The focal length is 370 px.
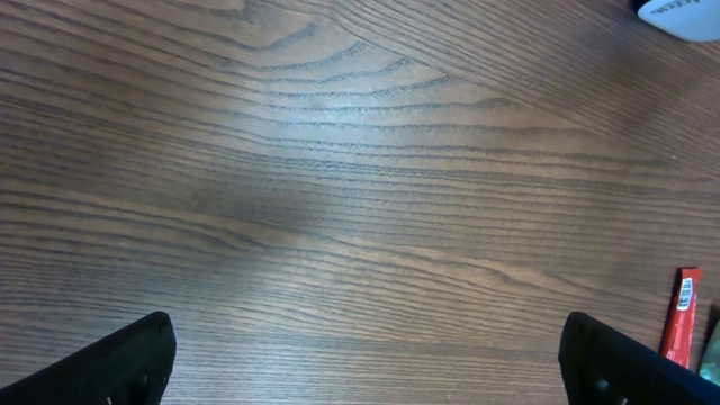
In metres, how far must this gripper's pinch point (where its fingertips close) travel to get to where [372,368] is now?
0.197

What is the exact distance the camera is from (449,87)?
245 mm

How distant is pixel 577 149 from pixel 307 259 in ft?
0.754

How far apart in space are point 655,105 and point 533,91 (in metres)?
0.132

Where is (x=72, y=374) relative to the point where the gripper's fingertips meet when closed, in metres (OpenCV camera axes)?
(-0.050, -0.003, -0.031)

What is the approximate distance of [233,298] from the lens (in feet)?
0.741

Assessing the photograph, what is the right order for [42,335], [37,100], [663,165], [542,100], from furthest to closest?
[663,165] > [542,100] > [42,335] > [37,100]

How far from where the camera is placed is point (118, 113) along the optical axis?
187mm

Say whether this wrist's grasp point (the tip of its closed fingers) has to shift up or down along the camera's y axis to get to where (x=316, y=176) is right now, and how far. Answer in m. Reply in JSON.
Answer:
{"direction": "up", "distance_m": 0.050}

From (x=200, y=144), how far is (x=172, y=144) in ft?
0.047

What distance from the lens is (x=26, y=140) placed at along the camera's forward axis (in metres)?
0.177

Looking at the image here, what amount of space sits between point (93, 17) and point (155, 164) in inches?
2.96

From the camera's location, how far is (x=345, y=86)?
22.2 cm

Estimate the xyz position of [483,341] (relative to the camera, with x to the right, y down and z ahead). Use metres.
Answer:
(0.100, 0.114, 0.300)

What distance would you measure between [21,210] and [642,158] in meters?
0.442

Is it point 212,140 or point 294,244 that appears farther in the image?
point 294,244

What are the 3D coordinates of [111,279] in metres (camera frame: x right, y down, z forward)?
(-0.139, 0.043, 0.202)

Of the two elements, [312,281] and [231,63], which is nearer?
[231,63]

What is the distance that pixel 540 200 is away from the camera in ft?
0.951

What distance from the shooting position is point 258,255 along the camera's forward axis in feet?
0.740

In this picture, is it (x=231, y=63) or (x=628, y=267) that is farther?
(x=628, y=267)

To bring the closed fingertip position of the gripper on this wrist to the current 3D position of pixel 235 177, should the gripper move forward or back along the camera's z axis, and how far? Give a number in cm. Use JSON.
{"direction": "forward", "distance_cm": 11.7}

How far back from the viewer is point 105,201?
19.3cm

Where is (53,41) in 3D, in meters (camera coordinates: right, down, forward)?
(-0.147, -0.077, 0.173)

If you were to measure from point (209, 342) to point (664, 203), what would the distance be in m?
0.404

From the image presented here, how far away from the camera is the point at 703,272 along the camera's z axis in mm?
380

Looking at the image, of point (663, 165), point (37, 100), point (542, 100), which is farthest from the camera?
point (663, 165)
